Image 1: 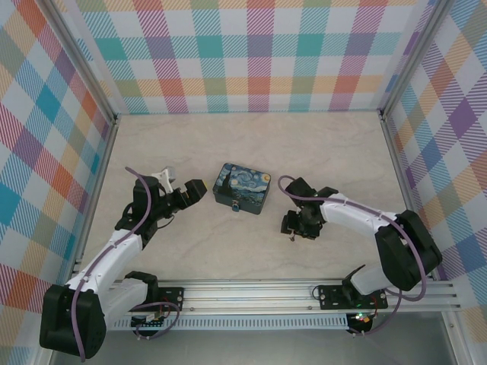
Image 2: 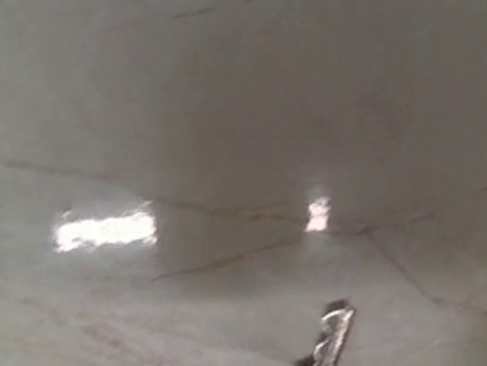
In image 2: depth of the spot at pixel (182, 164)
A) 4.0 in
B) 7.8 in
A

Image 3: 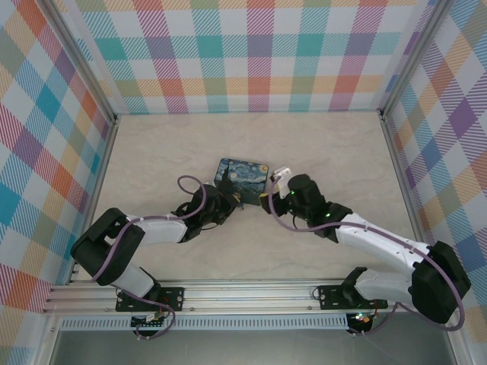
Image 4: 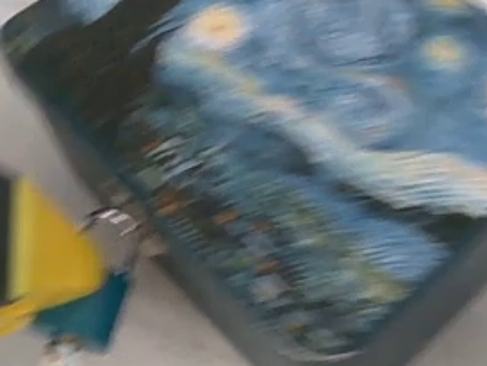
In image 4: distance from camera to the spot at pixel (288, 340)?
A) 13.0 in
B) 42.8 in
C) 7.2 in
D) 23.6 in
C

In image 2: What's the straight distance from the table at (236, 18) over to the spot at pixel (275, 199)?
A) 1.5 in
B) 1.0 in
B

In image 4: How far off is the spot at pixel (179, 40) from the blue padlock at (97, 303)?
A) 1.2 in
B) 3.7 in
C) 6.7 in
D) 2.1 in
B

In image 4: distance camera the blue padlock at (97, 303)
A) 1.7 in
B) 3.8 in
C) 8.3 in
C

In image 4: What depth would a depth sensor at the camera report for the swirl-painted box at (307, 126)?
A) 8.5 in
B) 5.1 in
A

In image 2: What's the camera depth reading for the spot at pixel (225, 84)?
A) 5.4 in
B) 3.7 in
B

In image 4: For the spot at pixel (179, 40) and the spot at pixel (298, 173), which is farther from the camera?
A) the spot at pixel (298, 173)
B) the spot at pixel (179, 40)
B

